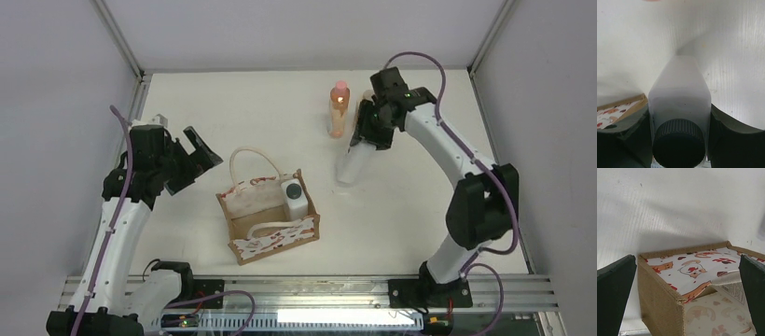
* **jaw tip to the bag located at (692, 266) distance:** 11.6 centimeters
